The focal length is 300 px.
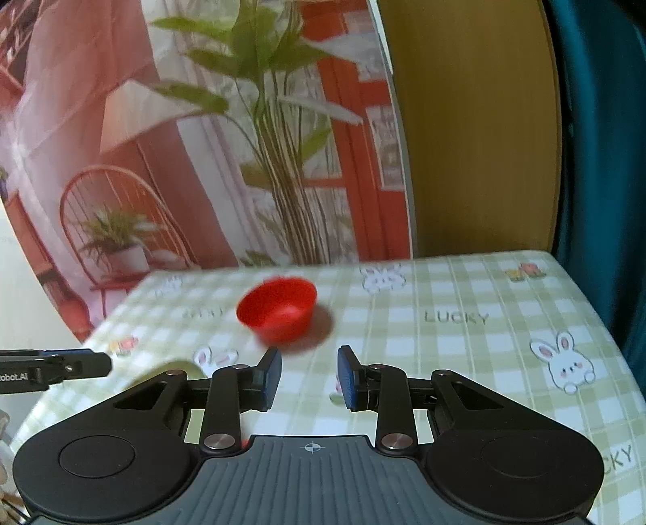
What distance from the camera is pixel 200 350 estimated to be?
435 mm

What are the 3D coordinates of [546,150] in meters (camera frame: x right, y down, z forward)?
(0.411, -0.227, 0.365)

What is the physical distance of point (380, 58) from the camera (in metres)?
0.367

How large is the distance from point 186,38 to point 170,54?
44 millimetres

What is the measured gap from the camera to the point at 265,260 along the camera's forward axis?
0.672m

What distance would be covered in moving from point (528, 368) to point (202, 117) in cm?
63.7

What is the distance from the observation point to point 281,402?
0.331 metres

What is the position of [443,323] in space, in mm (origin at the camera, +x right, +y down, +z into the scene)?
(180, 56, 374)

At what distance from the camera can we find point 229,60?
1.311 ft

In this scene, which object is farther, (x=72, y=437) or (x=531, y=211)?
(x=531, y=211)

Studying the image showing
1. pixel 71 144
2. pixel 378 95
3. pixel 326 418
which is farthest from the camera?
pixel 71 144

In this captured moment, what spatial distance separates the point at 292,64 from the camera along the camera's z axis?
0.396 meters

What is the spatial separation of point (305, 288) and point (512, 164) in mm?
419

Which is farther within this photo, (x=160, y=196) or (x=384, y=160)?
(x=160, y=196)

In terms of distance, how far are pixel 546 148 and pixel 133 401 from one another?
0.606 m

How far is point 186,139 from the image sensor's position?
500 mm

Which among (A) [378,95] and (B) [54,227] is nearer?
(A) [378,95]

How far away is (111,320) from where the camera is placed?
56.0cm

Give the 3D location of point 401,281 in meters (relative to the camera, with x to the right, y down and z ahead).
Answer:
(0.150, 0.000, 0.478)

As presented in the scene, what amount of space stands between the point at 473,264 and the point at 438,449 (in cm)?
49.5

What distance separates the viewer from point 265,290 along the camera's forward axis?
46.2 cm

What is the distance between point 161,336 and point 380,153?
49.3 centimetres

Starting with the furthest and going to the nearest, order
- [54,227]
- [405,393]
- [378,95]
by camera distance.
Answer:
[54,227] > [378,95] > [405,393]
